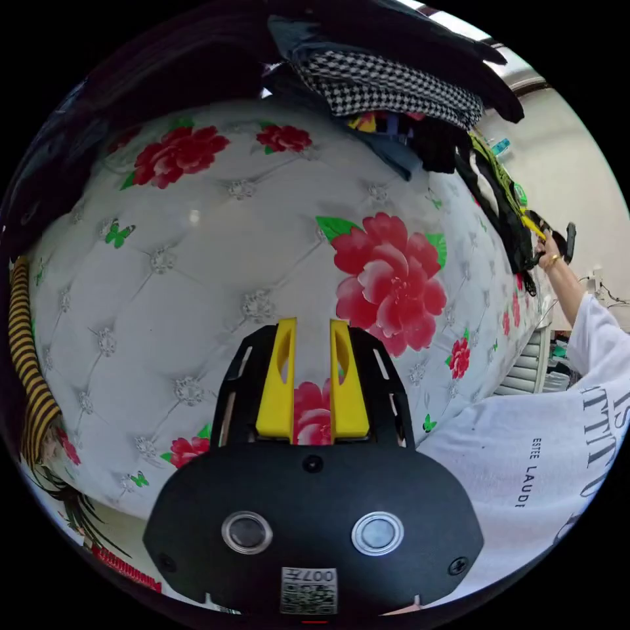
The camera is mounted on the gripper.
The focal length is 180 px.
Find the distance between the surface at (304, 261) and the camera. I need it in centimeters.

19.7 centimeters.

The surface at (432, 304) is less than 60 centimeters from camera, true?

Yes.

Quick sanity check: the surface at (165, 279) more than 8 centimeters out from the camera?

Yes.

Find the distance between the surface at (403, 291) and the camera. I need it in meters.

0.236 meters.

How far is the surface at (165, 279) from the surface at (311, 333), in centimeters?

17.0 centimeters.

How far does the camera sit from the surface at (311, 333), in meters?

0.198 meters.

